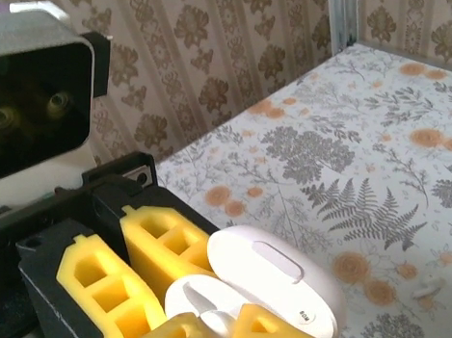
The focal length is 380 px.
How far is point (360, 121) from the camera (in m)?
0.586
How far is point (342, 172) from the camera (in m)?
0.523
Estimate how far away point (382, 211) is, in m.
0.462
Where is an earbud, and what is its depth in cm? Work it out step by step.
Location: (433, 283)
Endpoints: (415, 299), (437, 276)
Span in pixels = sqrt((437 - 415)^2 + (299 - 276)^2) = 32 px
True span: about 3.4 cm
Distance from the camera = focal length * true span / span in pixels = 380 * 3.4 / 32 = 40.4 cm
